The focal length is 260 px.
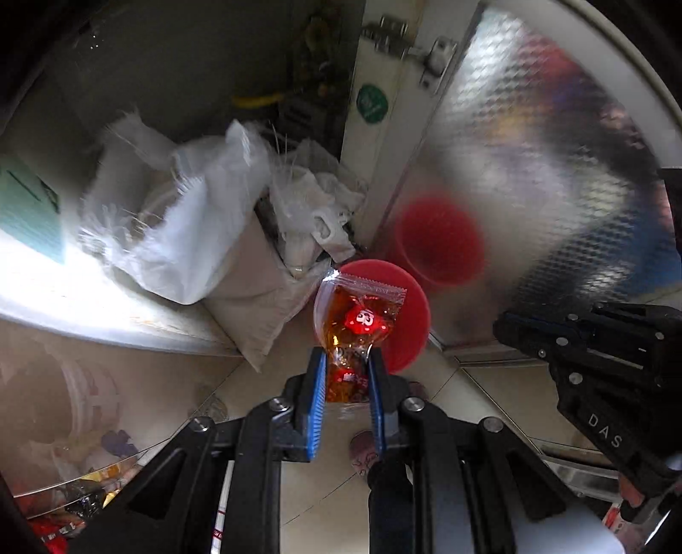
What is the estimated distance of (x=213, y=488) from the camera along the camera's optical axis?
1.84 inches

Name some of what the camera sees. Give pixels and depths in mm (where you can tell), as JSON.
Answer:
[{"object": "orange-red snack packet", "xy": [358, 323], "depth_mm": 118}, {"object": "red trash bin", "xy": [408, 336]}]

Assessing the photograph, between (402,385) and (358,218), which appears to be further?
(358,218)

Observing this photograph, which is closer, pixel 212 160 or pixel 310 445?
pixel 310 445

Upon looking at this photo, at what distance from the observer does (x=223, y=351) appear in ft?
1.362

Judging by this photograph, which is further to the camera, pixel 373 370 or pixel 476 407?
pixel 476 407

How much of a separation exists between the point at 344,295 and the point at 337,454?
25.13 inches

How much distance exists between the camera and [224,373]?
59.0 centimetres

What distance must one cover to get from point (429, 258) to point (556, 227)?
22.9 cm

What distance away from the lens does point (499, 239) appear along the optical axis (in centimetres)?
27.1

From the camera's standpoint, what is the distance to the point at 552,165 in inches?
6.07

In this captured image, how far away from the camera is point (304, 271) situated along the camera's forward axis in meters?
0.553

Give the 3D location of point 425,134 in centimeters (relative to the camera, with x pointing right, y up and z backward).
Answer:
(8.5, 15.9, -23.2)

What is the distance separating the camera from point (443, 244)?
0.361 metres

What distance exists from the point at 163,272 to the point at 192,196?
76 mm

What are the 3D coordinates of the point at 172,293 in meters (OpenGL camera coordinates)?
(-0.186, -0.008, -0.239)

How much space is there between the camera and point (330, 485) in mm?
561

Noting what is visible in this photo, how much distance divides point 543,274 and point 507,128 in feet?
0.584
